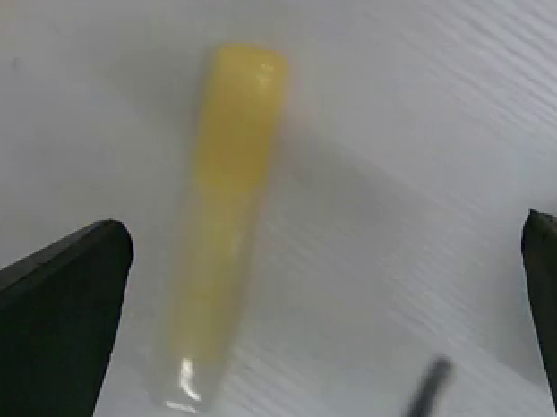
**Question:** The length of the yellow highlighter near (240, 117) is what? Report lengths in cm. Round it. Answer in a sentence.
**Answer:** My estimate is 12 centimeters.

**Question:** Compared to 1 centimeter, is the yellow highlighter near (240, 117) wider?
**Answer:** yes

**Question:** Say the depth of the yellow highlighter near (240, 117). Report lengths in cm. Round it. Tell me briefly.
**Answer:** Looks like 22 centimeters.

